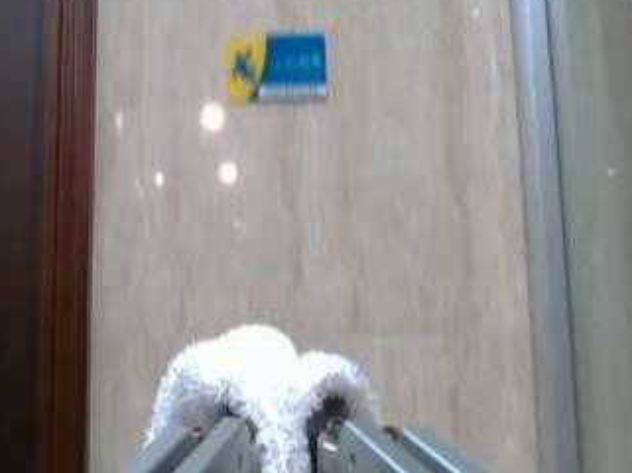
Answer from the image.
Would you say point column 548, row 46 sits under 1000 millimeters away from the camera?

yes

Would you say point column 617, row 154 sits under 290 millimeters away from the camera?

no

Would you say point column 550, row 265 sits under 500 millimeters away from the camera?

no

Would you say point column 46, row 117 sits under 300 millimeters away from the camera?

no

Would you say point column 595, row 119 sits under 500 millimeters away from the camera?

no

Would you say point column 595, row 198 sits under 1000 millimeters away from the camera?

yes

